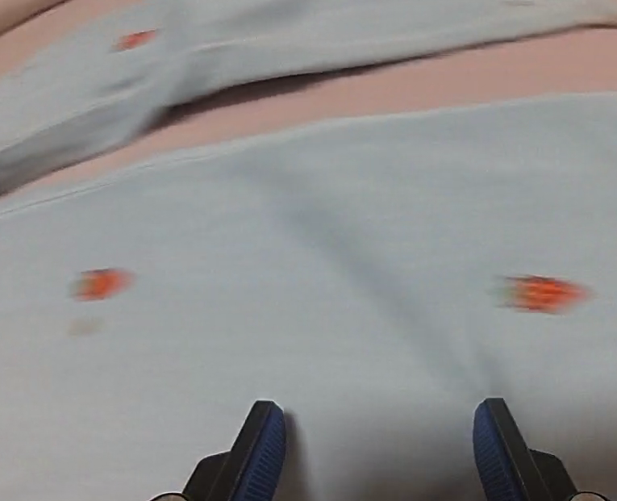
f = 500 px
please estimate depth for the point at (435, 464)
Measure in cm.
I'd say 10.4cm.
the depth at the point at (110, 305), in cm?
It's about 16.0cm away.
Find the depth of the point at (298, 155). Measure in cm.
The depth is 18.3cm.
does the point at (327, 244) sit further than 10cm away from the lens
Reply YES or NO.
YES
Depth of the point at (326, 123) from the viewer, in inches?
Roughly 7.5in.
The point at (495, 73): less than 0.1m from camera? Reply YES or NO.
NO
